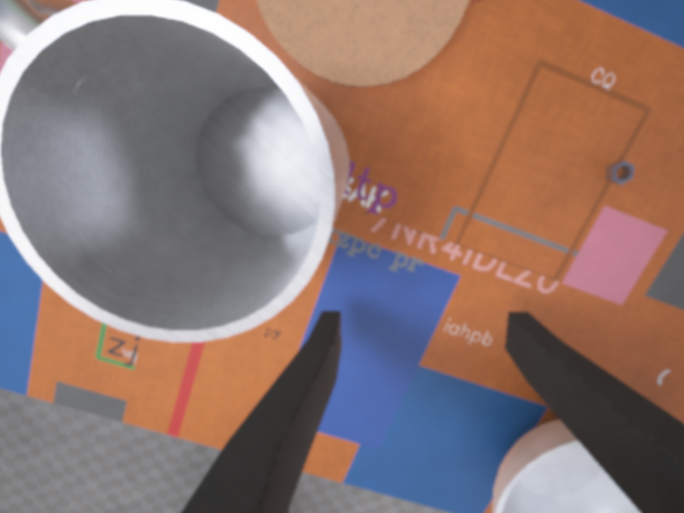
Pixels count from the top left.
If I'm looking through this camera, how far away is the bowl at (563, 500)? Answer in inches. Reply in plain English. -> It's roughly 8.2 inches from the lens.
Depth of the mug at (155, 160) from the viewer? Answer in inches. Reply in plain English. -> 5.0 inches from the camera.
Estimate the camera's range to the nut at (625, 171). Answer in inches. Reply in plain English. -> Maybe 5.8 inches.
